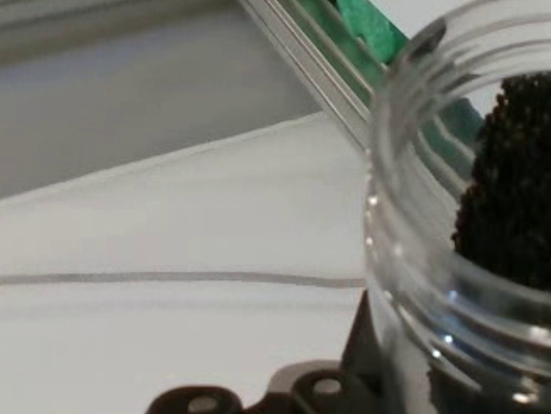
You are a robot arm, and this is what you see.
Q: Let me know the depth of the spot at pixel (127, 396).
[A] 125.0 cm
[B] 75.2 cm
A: B
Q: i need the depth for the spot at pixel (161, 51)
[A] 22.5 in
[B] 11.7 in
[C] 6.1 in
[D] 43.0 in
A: D
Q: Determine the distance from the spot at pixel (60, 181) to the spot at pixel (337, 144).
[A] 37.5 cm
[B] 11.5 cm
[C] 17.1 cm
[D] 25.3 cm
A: D
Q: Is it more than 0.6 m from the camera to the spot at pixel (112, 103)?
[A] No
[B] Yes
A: B
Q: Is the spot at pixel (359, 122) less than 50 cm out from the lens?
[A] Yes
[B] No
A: B
